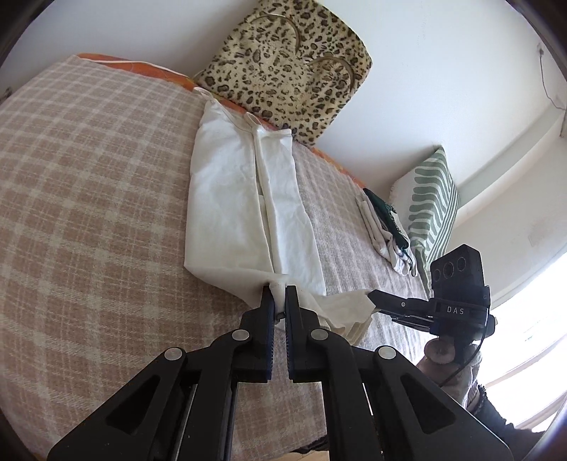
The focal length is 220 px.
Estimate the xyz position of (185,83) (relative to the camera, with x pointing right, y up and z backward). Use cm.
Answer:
(-21.1, 33.9, -36.8)

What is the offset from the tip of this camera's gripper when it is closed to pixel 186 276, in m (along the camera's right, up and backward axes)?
(-0.082, -0.002, -0.049)

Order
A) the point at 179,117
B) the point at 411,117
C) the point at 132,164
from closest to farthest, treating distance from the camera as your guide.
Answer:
the point at 132,164 → the point at 179,117 → the point at 411,117

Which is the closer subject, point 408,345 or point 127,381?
point 127,381

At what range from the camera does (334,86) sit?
0.473 meters

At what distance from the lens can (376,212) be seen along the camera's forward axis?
531 mm

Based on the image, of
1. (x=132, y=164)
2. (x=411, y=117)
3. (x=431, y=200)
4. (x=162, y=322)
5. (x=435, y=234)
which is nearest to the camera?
(x=162, y=322)

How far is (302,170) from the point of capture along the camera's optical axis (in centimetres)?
44.8

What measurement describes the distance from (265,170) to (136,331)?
0.274 m

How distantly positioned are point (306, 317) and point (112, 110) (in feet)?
1.139

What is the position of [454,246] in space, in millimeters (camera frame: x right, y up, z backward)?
(1358, -92, -1294)

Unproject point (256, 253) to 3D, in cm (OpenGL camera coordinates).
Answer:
(-2.5, -2.0, -23.9)

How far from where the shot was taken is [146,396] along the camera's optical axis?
0.151 ft

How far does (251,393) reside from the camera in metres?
0.153

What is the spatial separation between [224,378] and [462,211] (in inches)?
65.38

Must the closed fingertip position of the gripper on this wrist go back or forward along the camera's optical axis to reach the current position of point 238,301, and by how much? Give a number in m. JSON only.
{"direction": "forward", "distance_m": 0.069}

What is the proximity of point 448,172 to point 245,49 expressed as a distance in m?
1.111

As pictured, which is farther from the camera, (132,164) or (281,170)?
(281,170)

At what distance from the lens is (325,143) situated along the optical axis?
0.713m

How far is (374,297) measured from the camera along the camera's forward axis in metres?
0.204

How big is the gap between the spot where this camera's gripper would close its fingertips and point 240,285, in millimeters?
27

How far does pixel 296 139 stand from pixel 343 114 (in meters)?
0.227

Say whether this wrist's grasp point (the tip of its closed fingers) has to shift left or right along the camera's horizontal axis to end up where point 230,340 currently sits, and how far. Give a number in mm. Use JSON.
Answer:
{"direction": "left", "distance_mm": 18}

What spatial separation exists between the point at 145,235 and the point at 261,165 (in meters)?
0.211

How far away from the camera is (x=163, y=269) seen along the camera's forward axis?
0.550ft

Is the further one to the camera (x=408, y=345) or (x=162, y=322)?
(x=408, y=345)

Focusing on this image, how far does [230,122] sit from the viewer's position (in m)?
0.339
